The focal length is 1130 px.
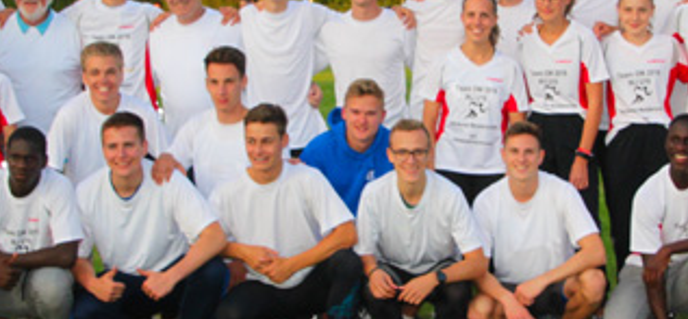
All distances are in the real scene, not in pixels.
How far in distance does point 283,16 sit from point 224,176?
4.05ft

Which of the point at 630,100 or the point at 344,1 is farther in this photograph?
the point at 344,1

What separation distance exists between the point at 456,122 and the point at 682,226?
136 cm

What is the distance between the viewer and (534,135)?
5.61 metres

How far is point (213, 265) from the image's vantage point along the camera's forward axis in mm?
5810

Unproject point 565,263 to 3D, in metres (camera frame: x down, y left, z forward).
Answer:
(0.52, -1.11, 5.58)

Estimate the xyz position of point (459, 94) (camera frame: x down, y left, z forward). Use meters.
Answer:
(-0.36, -0.64, 6.19)

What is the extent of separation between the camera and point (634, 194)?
6125mm

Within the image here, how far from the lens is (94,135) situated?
625cm

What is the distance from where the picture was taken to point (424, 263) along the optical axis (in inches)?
230

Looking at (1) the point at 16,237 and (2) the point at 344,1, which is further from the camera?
(2) the point at 344,1

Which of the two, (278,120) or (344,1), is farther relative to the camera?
(344,1)

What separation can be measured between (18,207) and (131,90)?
159 centimetres

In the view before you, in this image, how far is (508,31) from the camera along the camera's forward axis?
274 inches

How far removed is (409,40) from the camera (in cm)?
686

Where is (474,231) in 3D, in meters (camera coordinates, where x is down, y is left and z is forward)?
(0.36, -0.65, 5.60)

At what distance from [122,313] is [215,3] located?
4268cm

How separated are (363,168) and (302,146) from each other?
683mm

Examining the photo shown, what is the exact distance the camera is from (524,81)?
6.25m

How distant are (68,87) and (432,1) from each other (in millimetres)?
2271

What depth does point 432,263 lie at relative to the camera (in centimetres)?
585
